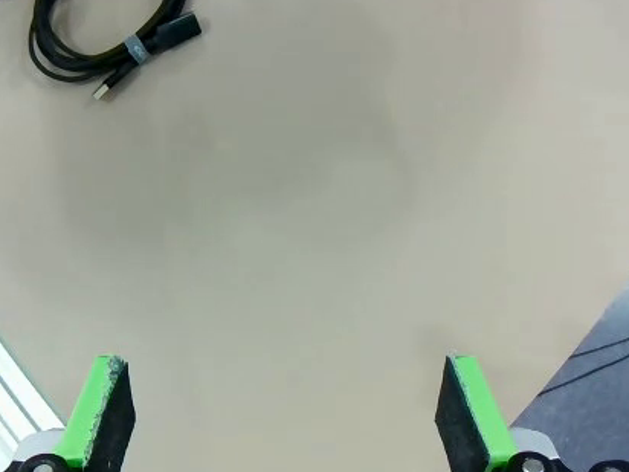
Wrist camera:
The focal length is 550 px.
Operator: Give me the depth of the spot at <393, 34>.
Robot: 0.385 metres
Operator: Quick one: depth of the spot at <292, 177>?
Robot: 0.370 metres
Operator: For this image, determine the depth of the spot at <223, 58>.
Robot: 0.387 metres
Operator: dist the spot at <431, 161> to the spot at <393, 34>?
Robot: 0.100 metres
